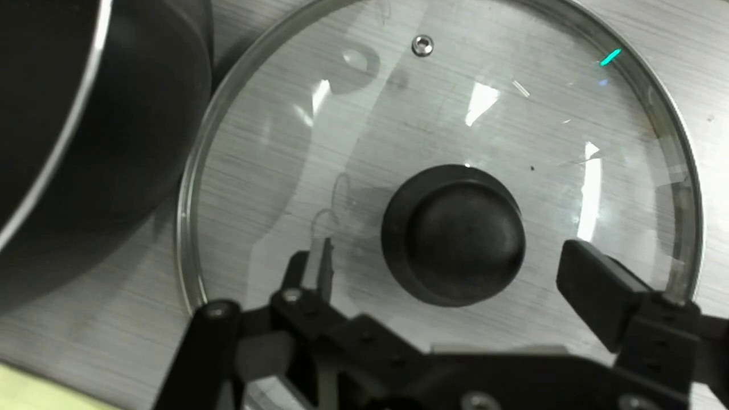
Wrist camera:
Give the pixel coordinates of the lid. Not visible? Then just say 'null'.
(365, 148)
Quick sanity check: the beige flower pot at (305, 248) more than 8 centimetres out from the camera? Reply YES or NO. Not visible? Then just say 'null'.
null
